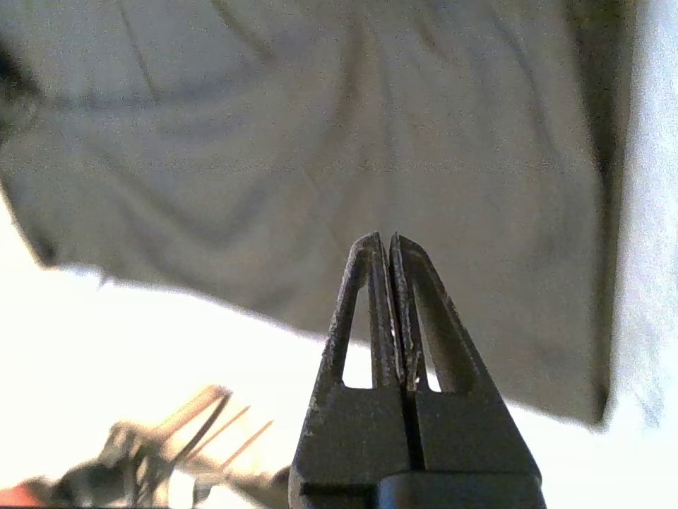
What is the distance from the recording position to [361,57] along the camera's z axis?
0.20 meters

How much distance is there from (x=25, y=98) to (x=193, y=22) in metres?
0.28

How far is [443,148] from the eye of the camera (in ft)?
0.64

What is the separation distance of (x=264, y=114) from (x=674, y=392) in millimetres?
231

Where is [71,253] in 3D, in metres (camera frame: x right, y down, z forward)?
(-0.301, -0.001, 0.514)

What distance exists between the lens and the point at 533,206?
0.18 meters

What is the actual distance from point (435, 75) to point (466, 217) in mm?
61

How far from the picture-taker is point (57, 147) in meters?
0.44

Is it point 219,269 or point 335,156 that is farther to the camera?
point 219,269

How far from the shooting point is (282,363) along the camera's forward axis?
35.1 cm

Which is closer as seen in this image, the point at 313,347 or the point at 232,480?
the point at 313,347

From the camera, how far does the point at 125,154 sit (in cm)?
36.7

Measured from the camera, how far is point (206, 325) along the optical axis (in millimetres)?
402

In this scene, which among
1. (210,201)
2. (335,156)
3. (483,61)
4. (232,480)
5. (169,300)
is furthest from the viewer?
(232,480)

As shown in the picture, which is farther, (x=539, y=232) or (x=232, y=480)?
(x=232, y=480)

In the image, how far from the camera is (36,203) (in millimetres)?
517

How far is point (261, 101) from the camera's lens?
24.9 centimetres

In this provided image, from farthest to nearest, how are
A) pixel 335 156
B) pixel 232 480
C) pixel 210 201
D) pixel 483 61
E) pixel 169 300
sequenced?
pixel 232 480 > pixel 169 300 > pixel 210 201 > pixel 335 156 > pixel 483 61

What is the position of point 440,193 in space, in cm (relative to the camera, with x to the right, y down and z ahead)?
(4.6, -2.8, 20.4)

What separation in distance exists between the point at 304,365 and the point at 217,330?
0.321 feet

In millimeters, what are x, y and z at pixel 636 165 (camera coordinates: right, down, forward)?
(103, -31, 154)

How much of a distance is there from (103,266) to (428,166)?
401 millimetres
